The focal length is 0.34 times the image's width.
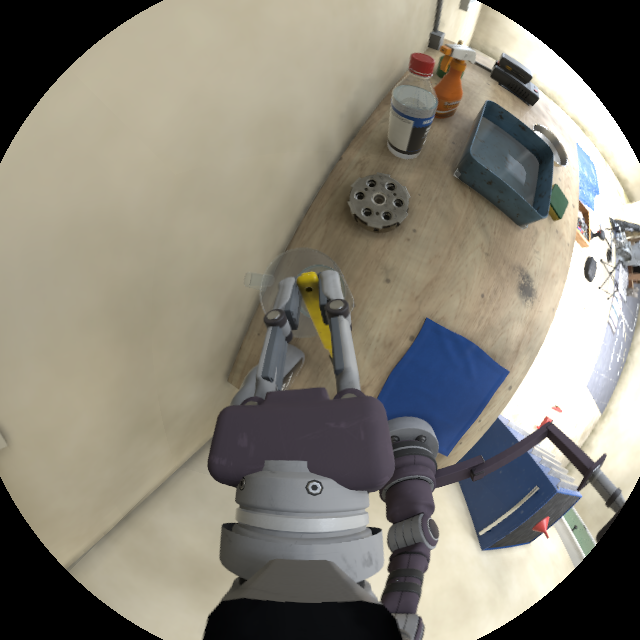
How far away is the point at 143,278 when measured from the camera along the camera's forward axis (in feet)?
0.50

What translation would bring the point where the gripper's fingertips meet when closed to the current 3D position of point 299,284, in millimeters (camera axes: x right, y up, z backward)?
(-6, 8, 0)

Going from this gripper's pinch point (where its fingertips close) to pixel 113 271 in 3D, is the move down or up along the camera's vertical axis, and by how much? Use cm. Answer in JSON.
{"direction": "up", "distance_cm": 2.7}

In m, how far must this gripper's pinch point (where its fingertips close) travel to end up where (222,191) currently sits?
0.17

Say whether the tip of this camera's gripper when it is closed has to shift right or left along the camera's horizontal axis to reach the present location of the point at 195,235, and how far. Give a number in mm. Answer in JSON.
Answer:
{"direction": "left", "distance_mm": 127}

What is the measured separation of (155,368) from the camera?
0.22 meters

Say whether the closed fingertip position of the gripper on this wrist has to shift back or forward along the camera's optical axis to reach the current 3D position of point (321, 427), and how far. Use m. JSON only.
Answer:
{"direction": "back", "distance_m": 0.077}

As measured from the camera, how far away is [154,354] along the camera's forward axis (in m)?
0.21

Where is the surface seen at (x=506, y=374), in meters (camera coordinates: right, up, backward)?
(0.430, -0.126, -0.352)

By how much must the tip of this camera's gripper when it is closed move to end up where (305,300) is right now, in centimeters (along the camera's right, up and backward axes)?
(-0.3, 0.0, -1.4)

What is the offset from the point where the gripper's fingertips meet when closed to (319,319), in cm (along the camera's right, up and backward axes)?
(0.6, -1.3, -3.6)

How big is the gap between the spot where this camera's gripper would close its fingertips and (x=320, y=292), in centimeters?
1.4

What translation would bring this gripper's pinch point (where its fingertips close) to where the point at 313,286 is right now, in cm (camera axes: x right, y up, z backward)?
(0.2, 0.7, -0.2)

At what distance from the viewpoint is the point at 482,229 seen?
331 millimetres

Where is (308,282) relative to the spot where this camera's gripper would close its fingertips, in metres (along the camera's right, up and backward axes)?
(-0.001, 0.009, 0.001)

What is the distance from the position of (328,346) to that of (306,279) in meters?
0.10

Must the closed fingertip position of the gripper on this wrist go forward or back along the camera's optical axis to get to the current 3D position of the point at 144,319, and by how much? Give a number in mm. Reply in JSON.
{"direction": "forward", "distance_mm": 47}

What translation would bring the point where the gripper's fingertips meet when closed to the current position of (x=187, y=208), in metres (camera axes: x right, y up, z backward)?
(-0.121, 0.094, -0.030)
